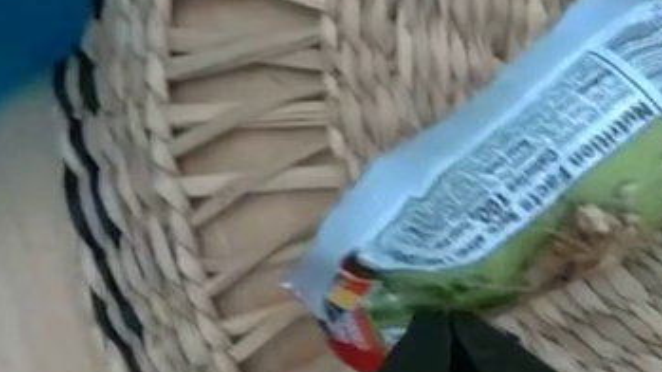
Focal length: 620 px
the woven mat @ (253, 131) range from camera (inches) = 5.6
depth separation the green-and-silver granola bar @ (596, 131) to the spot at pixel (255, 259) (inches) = 1.1
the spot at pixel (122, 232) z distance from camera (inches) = 5.7
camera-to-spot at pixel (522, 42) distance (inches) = 5.1
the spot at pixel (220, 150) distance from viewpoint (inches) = 5.6
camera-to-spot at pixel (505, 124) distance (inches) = 4.7
